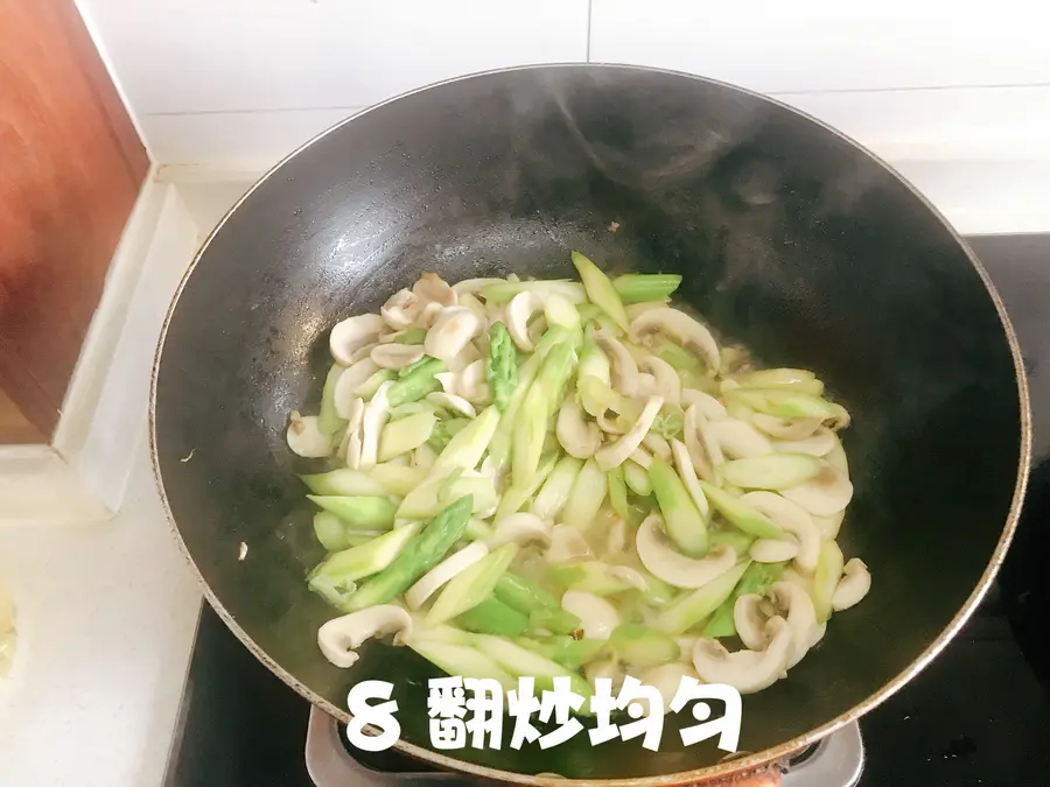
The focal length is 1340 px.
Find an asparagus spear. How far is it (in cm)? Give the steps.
Position in the image: (415, 556)
Opposite edges: (348, 611), (473, 504)
Size in pixels = √((473 − 348)² + (611 − 504)²) = 165 px
True size ≈ 5.9 cm
Distance from the camera = focal length × true size / size in pixels = 1340 × 5.9 / 165 = 47.9 cm
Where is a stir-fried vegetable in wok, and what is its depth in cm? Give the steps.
Position in the image: (572, 486)
Opposite edges: (287, 435), (861, 561)
Size in pixels = √((861 − 287)² + (561 − 435)²) = 588 px
True size ≈ 22.1 cm
Distance from the camera = focal length × true size / size in pixels = 1340 × 22.1 / 588 = 50.4 cm
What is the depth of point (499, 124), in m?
0.535
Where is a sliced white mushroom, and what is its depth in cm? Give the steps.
Position in the image: (678, 561)
Opposite edges: (635, 541), (722, 574)
Size in pixels = √((722 − 635)² + (574 − 541)²) = 93 px
True size ≈ 3.4 cm
Distance from the camera = focal length × true size / size in pixels = 1340 × 3.4 / 93 = 49.0 cm
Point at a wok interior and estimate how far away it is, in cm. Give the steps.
Position in the image: (674, 212)
Opposite edges: (173, 317), (1013, 376)
Size in pixels = √((1013 − 173)² + (376 − 317)²) = 842 px
True size ≈ 32.5 cm
Distance from the camera = focal length × true size / size in pixels = 1340 × 32.5 / 842 = 51.7 cm
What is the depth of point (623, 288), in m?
0.559
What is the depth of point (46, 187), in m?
0.497
